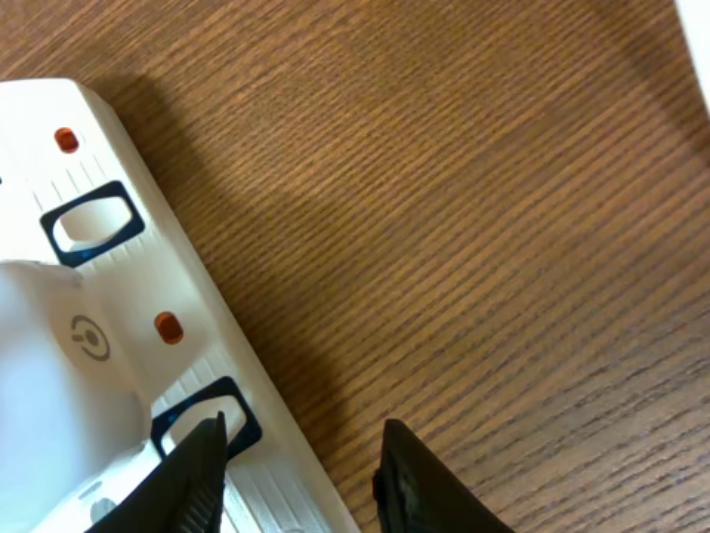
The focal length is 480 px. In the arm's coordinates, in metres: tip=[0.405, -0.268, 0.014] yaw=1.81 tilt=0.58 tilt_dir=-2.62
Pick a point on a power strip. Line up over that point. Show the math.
Power strip: at (19, 148)
Spot straight below the gripper: (319, 419)
Gap right in the image ≈ -0.070 m
Gap up in the image ≈ 0.064 m
Image right, in the arm's axes = (cos(yaw), sin(yaw)) = (cos(1.81), sin(1.81)) = (-0.237, 0.972)
Image up, in the arm's axes = (-sin(yaw), cos(yaw)) = (-0.972, -0.237)
Move = gap right × image right + gap up × image up = -0.070 × (-0.237, 0.972) + 0.064 × (-0.972, -0.237) = (-0.046, -0.083) m
New position = tip + move = (0.405, -0.268) + (-0.046, -0.083) = (0.359, -0.351) m
Distance to move = √((-0.046)² + (-0.083)²) = 0.095 m
Already lined up (within 0.02 m)? 0.095 ≥ 0.02, so no
